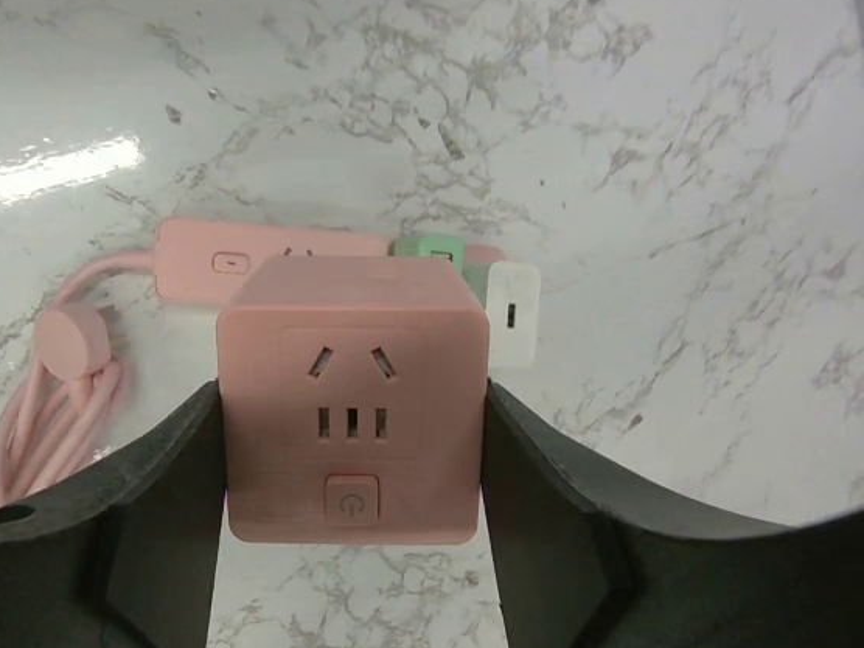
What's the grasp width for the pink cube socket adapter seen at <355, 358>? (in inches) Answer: roughly 2.3 in
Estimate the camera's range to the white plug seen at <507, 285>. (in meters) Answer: Approximately 0.306 m.
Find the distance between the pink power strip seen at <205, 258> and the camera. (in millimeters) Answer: About 312 mm from the camera.
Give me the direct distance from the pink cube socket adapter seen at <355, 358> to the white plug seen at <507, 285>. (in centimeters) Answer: About 19.1 cm apart.
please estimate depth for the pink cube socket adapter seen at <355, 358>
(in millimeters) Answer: Around 132 mm.
